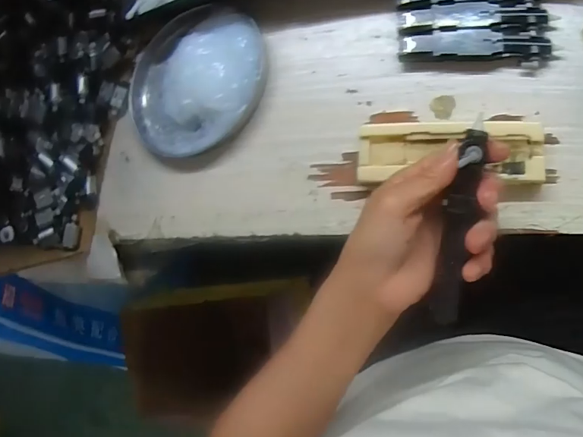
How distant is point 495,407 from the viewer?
0.258 metres

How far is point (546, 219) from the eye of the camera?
315 millimetres

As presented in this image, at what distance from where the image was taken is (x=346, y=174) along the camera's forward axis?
37.4 cm

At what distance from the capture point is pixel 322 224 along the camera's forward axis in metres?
0.377

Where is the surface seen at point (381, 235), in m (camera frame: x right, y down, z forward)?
(0.051, 0.009, 0.262)

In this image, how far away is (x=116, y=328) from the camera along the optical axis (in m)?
0.843

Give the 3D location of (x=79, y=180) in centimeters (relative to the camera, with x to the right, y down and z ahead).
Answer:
(-22.7, -4.2, 45.5)

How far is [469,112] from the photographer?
0.339 m

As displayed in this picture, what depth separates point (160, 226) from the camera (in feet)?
1.424

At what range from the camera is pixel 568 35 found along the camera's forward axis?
12.39 inches

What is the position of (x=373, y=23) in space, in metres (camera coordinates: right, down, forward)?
(0.061, -0.167, 0.373)

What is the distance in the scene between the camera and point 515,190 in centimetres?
31.8
